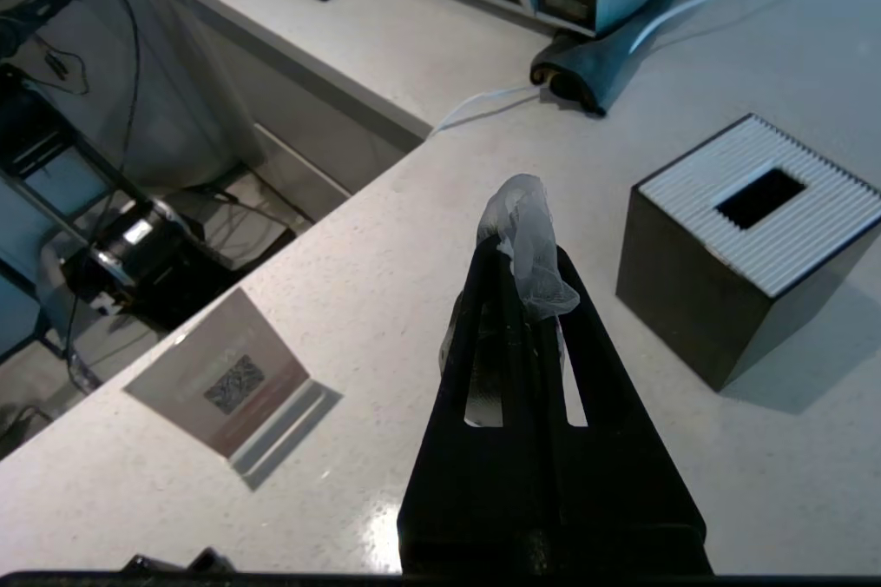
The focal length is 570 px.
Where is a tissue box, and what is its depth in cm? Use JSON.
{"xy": [753, 225], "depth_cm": 40.0}
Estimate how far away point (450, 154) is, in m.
0.69
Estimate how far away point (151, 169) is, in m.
1.63
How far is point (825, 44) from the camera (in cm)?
72.9
